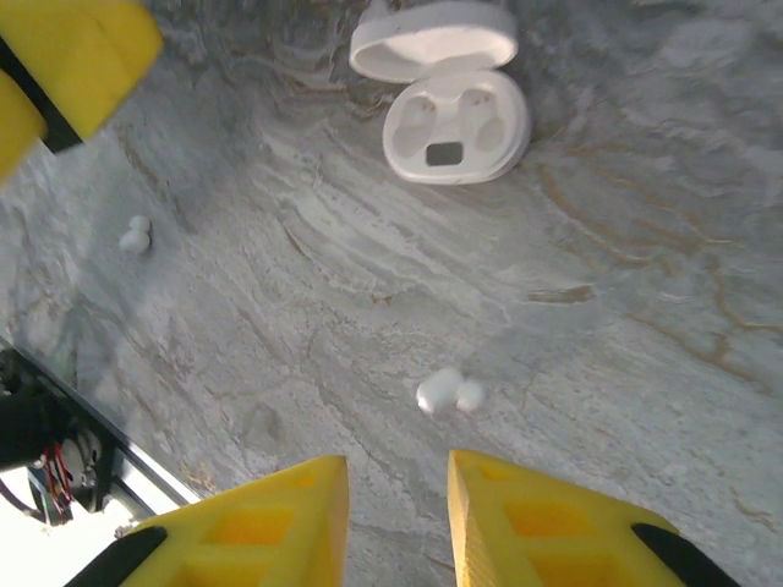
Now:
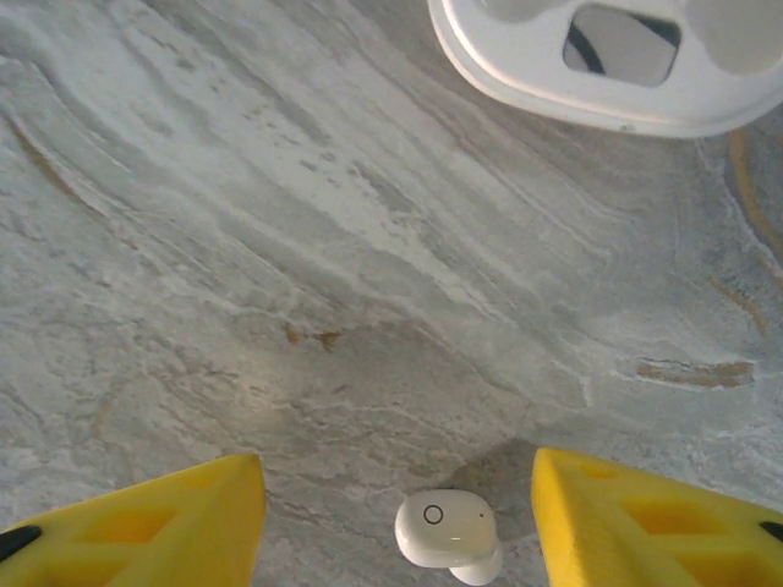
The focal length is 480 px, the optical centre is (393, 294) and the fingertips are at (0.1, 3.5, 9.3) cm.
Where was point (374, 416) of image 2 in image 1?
[410, 337]
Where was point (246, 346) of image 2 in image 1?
[358, 307]
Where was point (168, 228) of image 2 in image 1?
[330, 260]
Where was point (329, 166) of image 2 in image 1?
[381, 224]
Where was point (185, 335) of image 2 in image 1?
[337, 305]
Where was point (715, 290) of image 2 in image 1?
[555, 247]
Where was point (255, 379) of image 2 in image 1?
[362, 323]
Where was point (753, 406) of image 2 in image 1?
[601, 312]
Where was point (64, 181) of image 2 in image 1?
[300, 249]
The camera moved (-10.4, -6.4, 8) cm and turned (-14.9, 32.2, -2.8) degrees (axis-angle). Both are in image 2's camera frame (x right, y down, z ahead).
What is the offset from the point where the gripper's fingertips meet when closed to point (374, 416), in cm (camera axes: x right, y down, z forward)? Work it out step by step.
In image 1: (410, 337)
Lens distortion: small
Without the rotation = (410, 337) rotated by (14.9, -32.2, 2.8) degrees = (111, 198)
Parallax in x = 111 - 374 = -263 px
Pixels from centre = 111 - 393 = -282 px
Depth = (focal length * move right - pixels from centre * move ahead) / parallax = (480 * (-10.4) - (-282) * 8) / (-263) = (-4992 - (-2256)) / (-263) = -2736 / (-263) = 10.4 cm
Right of the camera = (x - centre x) * depth / focal length = (374 - 393) * 10.4 / 480 = -0.4 cm
Down from the camera = (y - centre y) * depth / focal length = (416 - 294) * 10.4 / 480 = 2.6 cm
Offset = (right, down, depth) - fingertips = (-0.4, 2.6, 10.4) - (0.1, 3.5, 9.3) = (-0.5, -0.9, 1.1) cm
Between the fingers? maybe
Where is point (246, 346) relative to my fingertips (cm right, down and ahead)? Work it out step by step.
In image 1: (358, 307)
Lens distortion: small
Without the rotation = (358, 307) rotated by (14.9, -32.2, 2.8) degrees = (34, 153)
Parallax in x = 34 - 246 = -212 px
Pixels from centre = 34 - 393 = -359 px
Depth = (focal length * move right - pixels from centre * move ahead) / parallax = (480 * (-10.4) - (-359) * 8) / (-212) = (-4992 - (-2872)) / (-212) = -2120 / (-212) = 10.0 cm
Right of the camera = (x - centre x) * depth / focal length = (246 - 393) * 10.0 / 480 = -3.1 cm
Down from the camera = (y - centre y) * depth / focal length = (346 - 294) * 10.0 / 480 = 1.1 cm
Offset = (right, down, depth) - fingertips = (-3.1, 1.1, 10.0) - (0.1, 3.5, 9.3) = (-3.2, -2.4, 0.7) cm
Between the fingers? no
